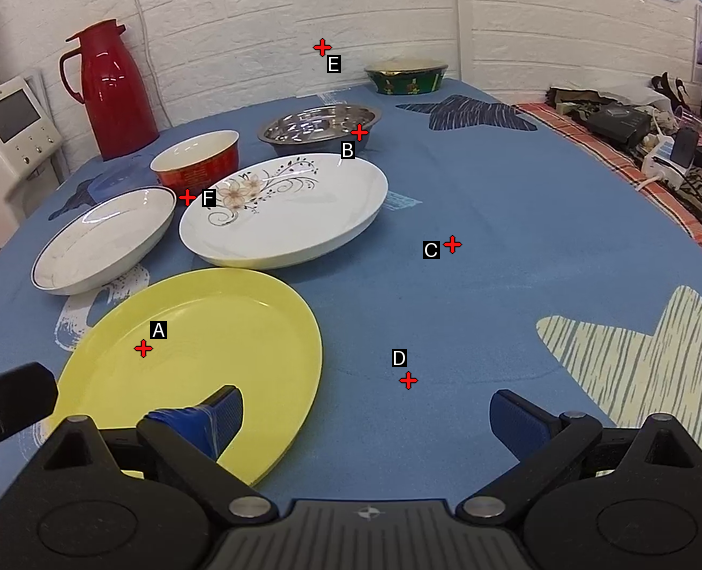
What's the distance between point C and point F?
They're about 28.9 cm apart.
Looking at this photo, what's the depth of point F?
I'd say 41.1 cm.
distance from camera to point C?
Approximately 30.1 cm.
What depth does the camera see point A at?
Roughly 25.1 cm from the viewpoint.
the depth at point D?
21.2 cm.
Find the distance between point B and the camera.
40.8 cm.
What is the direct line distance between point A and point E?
Best guess: 74.9 cm.
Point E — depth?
75.0 cm or so.
